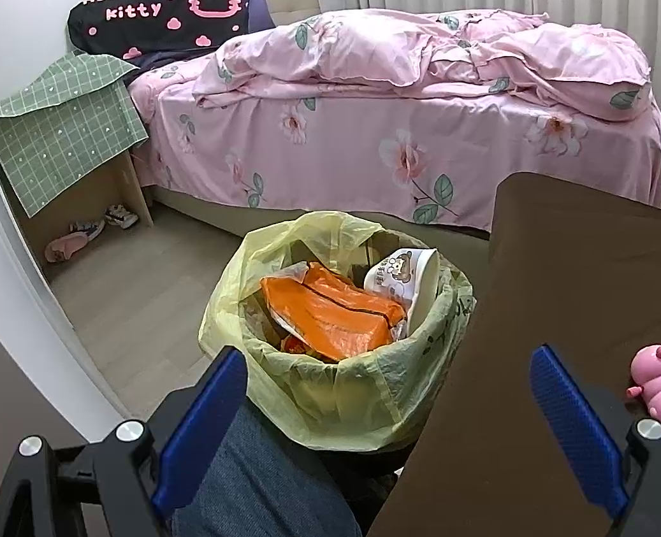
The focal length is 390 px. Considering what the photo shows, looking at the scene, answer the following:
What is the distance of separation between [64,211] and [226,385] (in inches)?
75.64

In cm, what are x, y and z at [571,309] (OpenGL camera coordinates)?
(20.5, -3.8, -28.9)

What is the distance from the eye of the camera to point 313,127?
2.817 feet

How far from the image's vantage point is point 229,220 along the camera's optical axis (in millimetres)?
1345

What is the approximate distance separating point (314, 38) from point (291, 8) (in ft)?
5.746

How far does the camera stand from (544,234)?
0.376 meters

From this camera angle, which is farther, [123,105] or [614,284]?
[123,105]

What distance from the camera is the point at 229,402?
105 mm

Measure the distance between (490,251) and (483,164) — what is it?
0.304 metres

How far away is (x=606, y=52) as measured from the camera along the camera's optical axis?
0.416 metres

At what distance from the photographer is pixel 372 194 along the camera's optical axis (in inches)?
33.54

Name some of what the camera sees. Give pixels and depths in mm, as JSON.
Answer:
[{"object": "orange wrapper", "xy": [333, 314], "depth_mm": 401}, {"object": "pink bed", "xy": [390, 110], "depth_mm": 706}, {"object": "brown table", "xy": [613, 288], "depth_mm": 303}, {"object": "green-covered stand", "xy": [71, 123], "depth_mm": 1182}, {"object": "white paper cup", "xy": [403, 276], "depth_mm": 406}, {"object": "yellow bag", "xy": [326, 403], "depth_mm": 313}]

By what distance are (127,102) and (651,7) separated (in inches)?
102.22

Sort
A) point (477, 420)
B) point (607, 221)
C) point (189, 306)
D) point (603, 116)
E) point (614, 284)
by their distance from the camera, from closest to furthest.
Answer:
point (477, 420), point (614, 284), point (607, 221), point (603, 116), point (189, 306)

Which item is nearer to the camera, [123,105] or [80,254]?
[123,105]

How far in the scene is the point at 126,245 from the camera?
155.9cm

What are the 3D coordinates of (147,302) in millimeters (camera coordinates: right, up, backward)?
(-633, -120, -1243)

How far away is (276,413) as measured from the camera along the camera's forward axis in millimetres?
313
